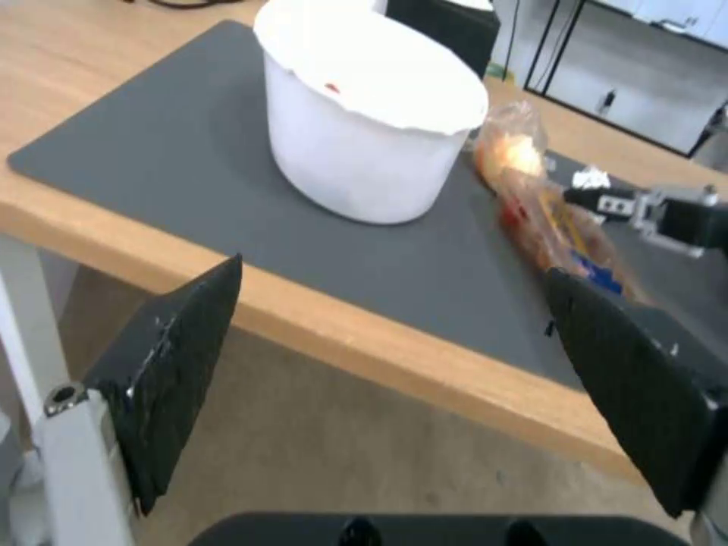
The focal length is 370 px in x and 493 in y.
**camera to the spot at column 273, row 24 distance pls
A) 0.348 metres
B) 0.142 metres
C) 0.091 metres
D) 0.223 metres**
A

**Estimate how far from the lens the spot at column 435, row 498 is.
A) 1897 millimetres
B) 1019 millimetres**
B

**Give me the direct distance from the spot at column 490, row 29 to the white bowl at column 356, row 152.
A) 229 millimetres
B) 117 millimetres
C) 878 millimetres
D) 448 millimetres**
D

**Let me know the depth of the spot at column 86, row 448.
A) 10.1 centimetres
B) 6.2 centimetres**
B

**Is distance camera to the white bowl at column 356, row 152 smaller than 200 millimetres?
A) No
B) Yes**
A

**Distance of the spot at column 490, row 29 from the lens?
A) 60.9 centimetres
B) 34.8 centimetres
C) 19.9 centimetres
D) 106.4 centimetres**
A

